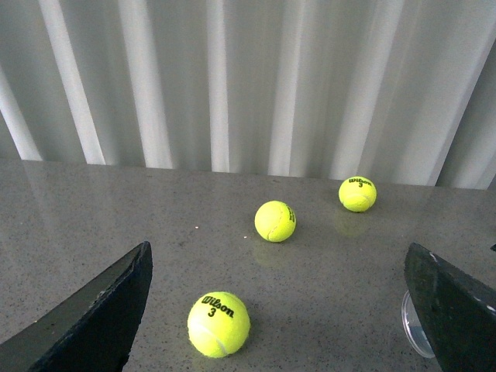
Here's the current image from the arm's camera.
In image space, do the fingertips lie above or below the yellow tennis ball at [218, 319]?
above

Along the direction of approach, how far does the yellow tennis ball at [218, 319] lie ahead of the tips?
13.6 centimeters

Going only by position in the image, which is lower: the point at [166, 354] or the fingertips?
the point at [166, 354]

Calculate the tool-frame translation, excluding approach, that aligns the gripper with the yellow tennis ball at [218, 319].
4.0 centimeters to the left, 21.1 centimeters down

